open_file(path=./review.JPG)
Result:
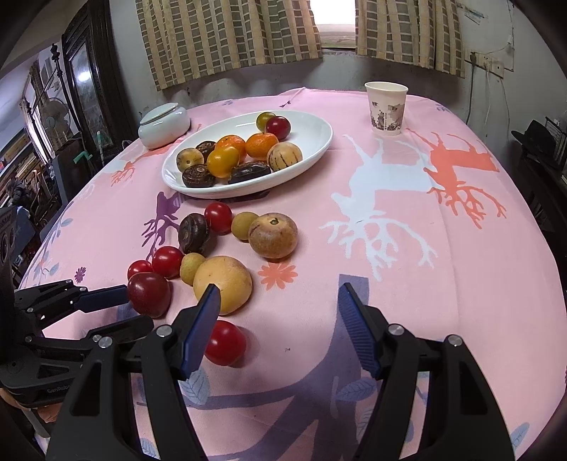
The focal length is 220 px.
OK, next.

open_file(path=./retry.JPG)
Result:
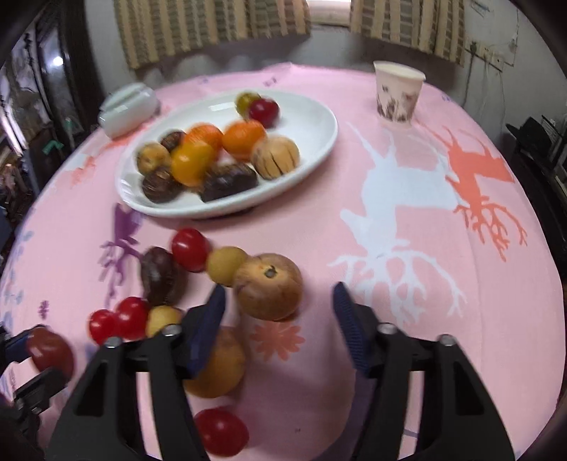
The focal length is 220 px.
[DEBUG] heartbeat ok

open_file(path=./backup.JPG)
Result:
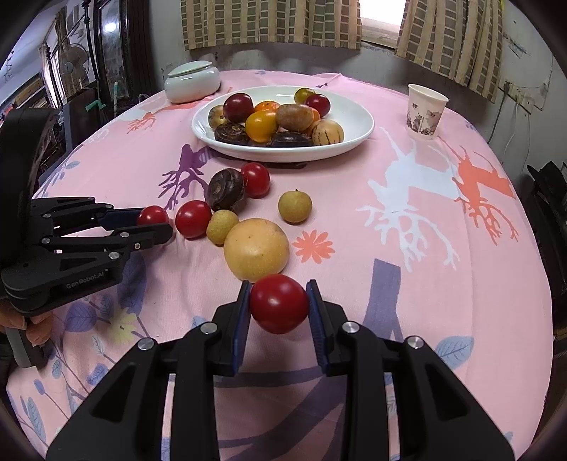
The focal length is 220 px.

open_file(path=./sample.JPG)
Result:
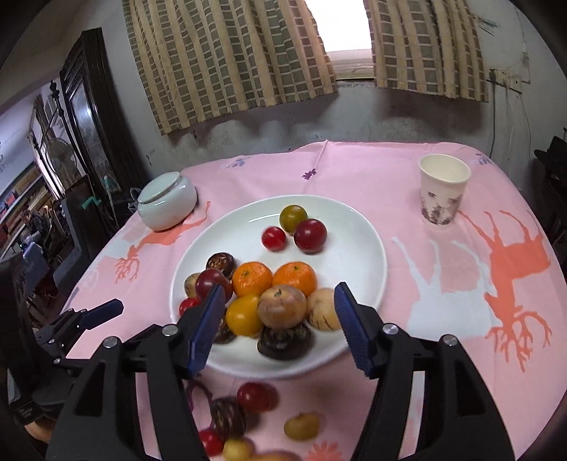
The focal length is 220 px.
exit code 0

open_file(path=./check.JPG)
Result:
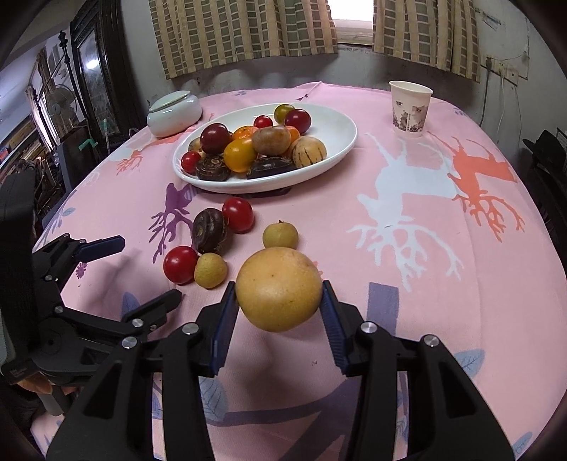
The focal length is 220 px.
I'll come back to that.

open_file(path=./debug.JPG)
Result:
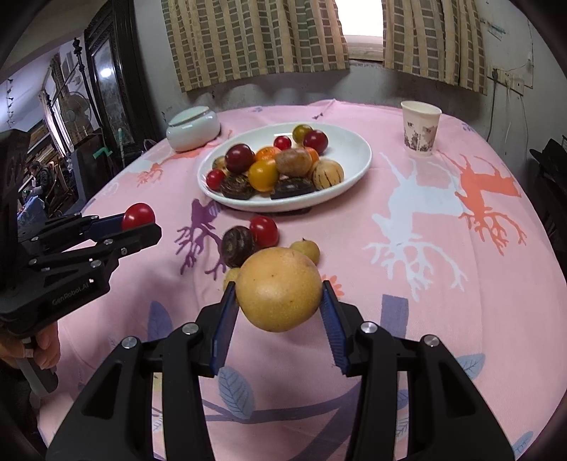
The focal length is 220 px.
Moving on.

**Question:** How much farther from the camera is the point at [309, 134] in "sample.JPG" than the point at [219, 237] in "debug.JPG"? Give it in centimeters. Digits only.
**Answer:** 64.3

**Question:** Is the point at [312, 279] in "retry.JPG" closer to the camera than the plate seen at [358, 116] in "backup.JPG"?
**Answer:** Yes

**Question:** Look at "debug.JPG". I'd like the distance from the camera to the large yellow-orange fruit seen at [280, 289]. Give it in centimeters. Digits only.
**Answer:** 9.6

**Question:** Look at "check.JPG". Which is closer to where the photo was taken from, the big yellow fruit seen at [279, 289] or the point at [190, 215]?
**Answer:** big yellow fruit seen at [279, 289]

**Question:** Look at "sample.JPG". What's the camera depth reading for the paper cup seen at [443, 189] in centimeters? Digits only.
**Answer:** 19.5

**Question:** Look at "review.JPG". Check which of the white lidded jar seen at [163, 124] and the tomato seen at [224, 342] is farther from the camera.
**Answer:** white lidded jar

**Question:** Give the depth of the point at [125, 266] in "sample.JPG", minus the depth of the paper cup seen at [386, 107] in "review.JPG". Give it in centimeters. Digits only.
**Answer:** 8.0

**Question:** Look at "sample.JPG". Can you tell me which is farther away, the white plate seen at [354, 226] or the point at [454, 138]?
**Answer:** point at [454, 138]

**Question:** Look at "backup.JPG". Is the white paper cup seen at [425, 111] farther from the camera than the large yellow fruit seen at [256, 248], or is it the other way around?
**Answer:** white paper cup

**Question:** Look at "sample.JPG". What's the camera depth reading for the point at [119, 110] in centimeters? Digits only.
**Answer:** 95.3

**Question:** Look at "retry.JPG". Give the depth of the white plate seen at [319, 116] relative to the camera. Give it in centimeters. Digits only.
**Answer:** 22.8

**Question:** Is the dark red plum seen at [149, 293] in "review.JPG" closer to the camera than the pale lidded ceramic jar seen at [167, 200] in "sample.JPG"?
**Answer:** Yes

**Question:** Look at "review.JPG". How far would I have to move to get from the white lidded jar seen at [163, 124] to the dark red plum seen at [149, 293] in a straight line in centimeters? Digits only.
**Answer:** 42.4

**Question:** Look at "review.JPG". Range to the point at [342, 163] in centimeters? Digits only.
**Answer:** 26.5

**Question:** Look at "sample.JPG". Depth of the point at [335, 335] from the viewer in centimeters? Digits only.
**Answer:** 17.2

